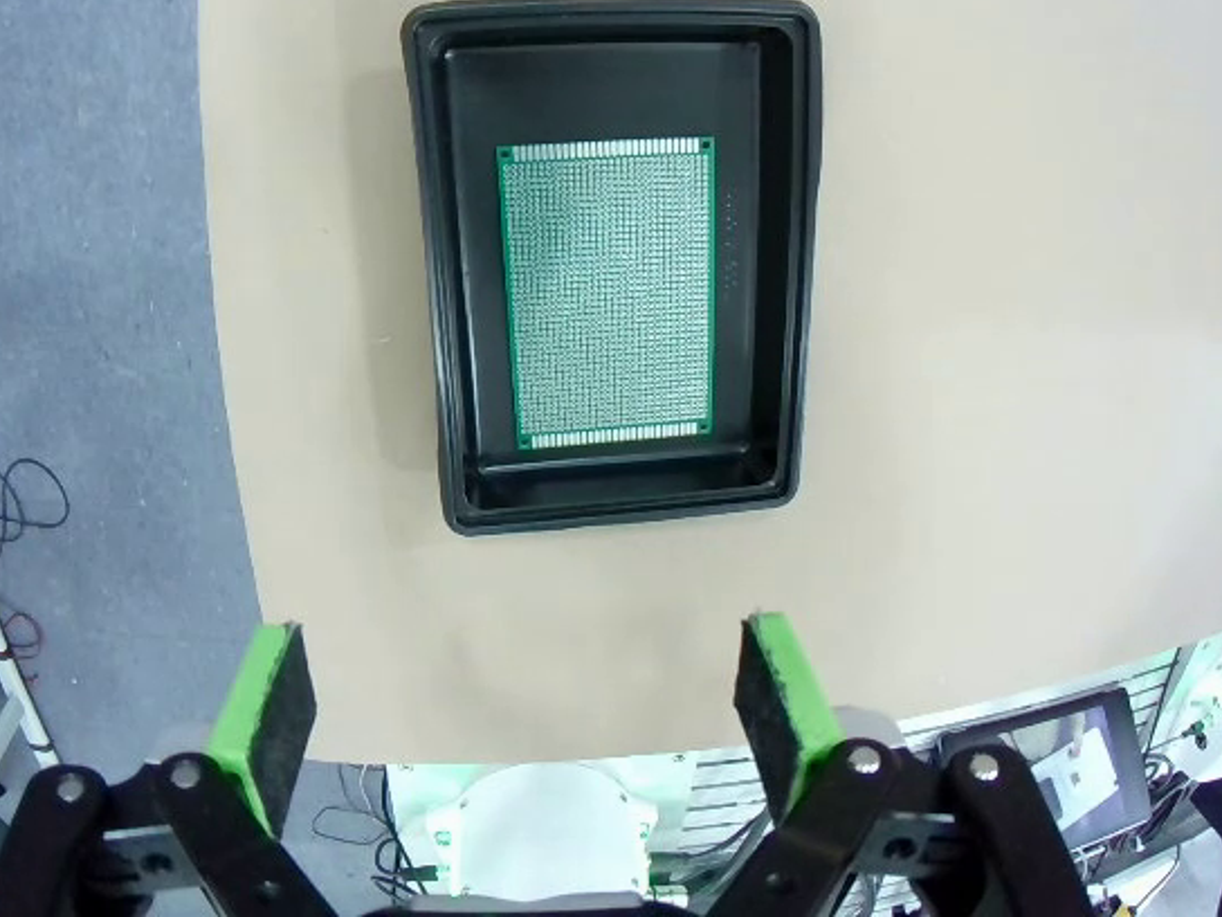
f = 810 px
Question: What's the span of the flat BCB along its longest direction (inches)? Digits only.
Answer: 4.7

Question: teleop here, will the flat BCB fit between the pads at 7 inches open? Reply YES or NO.
Answer: YES

